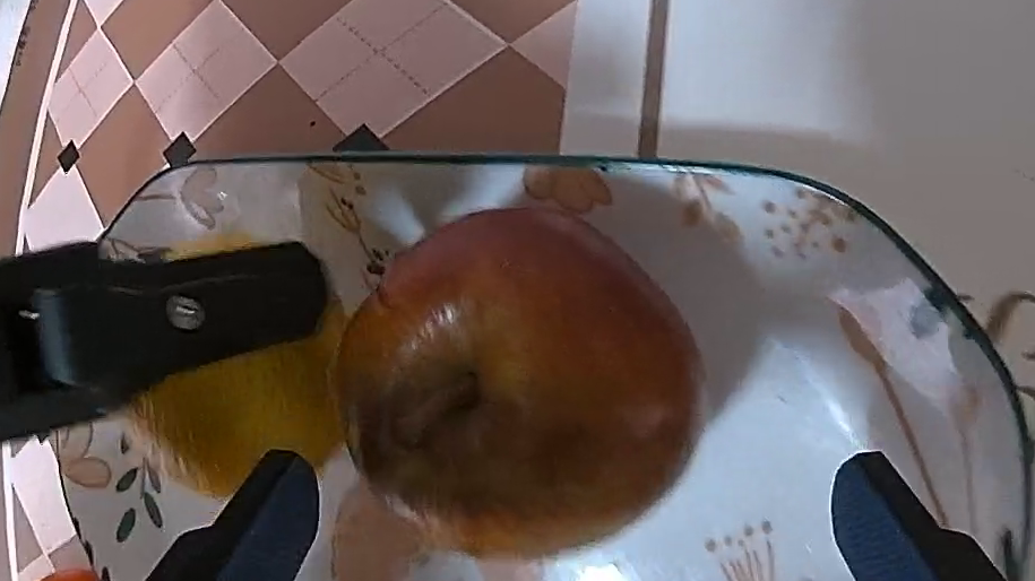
the dark red apple located at (517, 374) depth estimate:
10 centimeters.
width (the dark red apple located at (517, 374)):
6 centimeters.
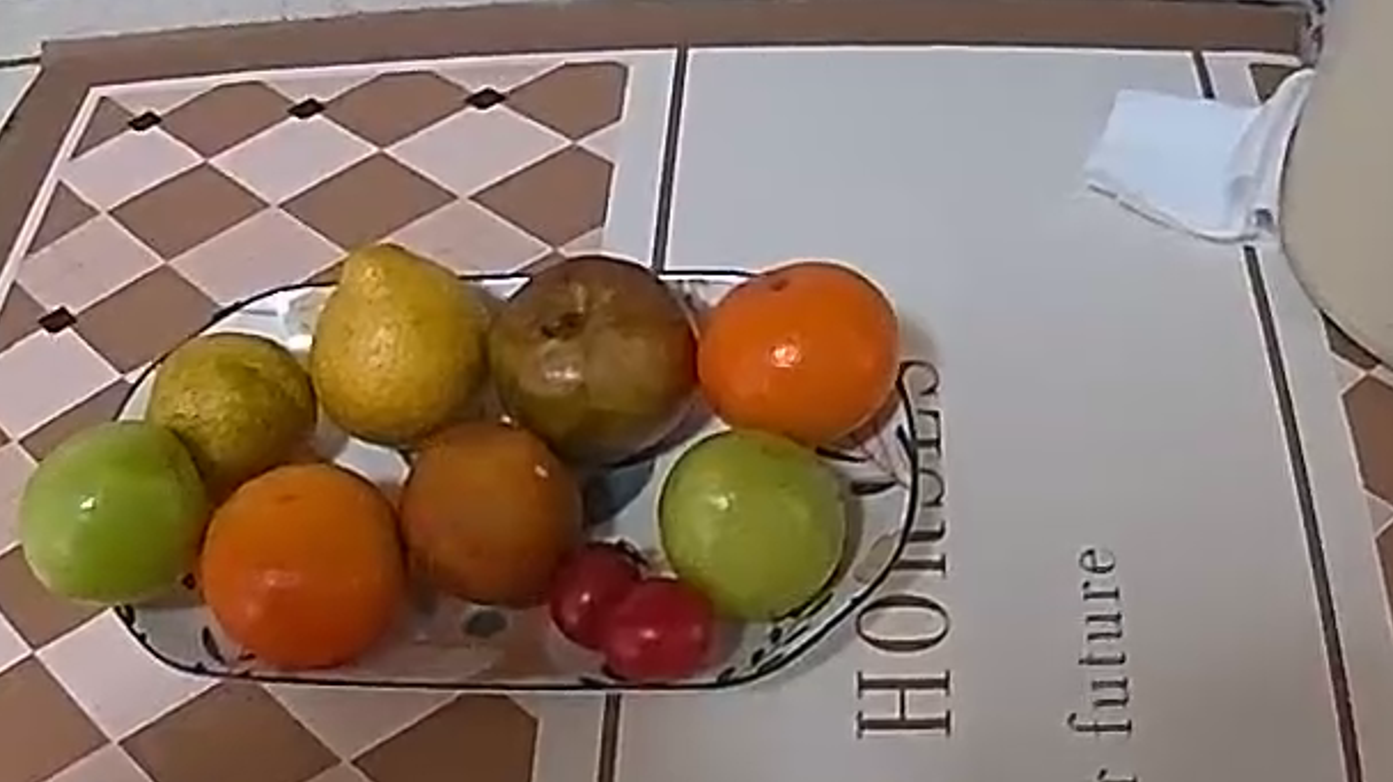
the patterned oval plate depth estimate:
42 centimeters.
width (the brown fruit located at (485, 489)):
5 centimeters.
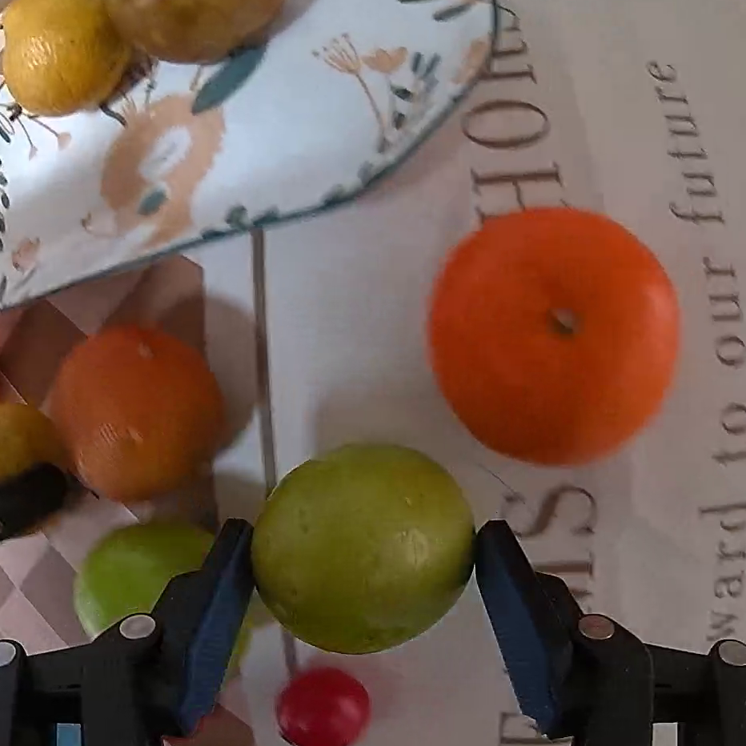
the yellow fruit located at (63, 49) depth estimate:
13 centimeters.
width (the green fruit located at (366, 537)):
5 centimeters.
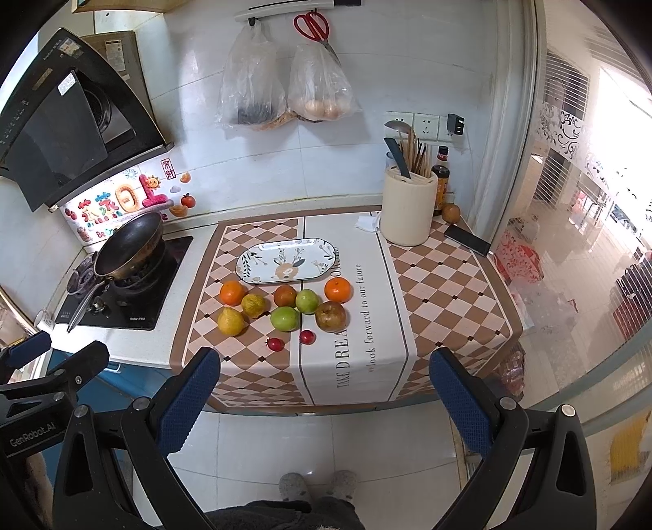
the oval floral plate depth estimate:
69 centimeters.
